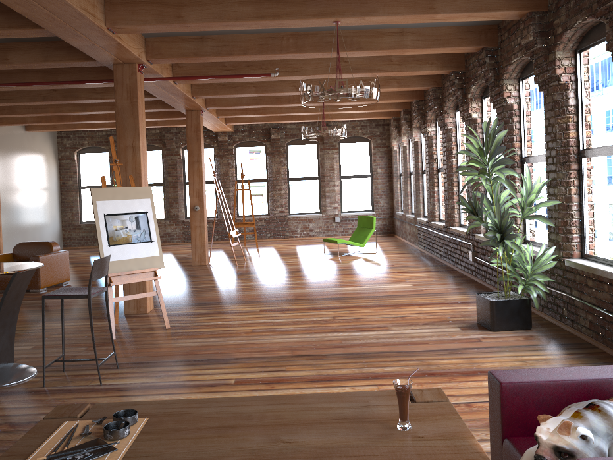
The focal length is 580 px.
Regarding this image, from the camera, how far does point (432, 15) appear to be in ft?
18.5

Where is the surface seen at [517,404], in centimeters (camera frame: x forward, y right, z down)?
(262, 93, 77)

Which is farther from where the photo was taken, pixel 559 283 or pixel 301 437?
pixel 559 283

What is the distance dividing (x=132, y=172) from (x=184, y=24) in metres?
2.23

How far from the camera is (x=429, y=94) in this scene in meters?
10.2

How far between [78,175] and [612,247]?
14.7 m

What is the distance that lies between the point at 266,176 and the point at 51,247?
764 centimetres

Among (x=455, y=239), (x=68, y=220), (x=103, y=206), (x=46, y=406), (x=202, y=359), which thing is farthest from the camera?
(x=68, y=220)

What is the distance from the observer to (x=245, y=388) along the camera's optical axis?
4.45 meters

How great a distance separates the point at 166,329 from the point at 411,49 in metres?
4.39

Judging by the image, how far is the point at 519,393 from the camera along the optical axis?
261 centimetres

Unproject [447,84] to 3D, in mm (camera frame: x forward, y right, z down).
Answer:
(9596, 2352, -2422)

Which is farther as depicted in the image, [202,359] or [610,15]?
[202,359]

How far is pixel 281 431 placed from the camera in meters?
2.31

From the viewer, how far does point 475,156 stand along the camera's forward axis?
566cm

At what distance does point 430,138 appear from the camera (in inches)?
451

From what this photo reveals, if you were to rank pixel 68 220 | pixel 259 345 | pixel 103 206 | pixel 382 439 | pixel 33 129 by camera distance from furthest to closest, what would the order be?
pixel 68 220 → pixel 33 129 → pixel 103 206 → pixel 259 345 → pixel 382 439

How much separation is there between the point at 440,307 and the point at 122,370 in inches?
146

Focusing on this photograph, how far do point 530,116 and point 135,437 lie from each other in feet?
19.6

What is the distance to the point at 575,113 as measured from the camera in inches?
219

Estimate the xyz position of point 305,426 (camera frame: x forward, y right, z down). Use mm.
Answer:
(2343, -2, 771)

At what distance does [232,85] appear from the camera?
996 cm

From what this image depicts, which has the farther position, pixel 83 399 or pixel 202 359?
pixel 202 359
